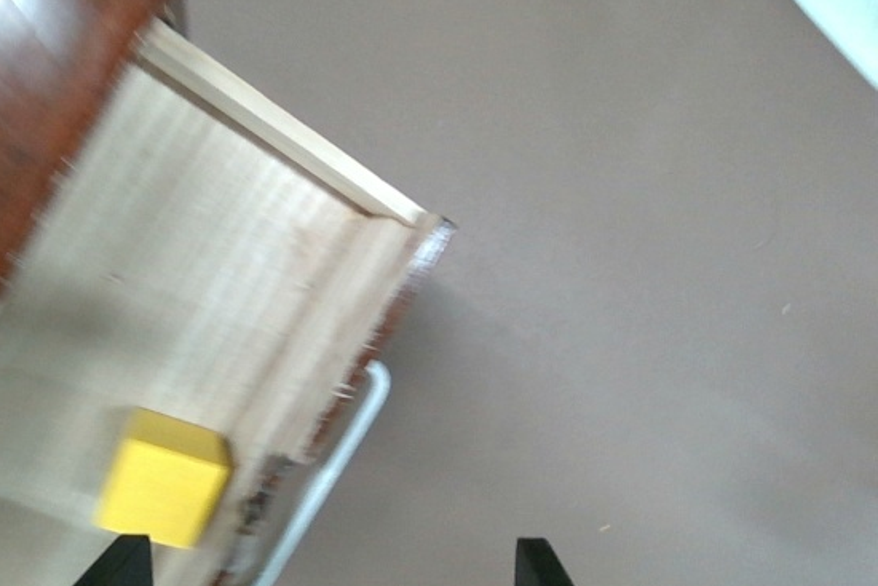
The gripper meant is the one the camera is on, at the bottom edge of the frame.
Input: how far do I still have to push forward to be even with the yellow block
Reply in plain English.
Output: 142 millimeters more.
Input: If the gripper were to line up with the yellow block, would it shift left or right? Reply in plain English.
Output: Looks like left.
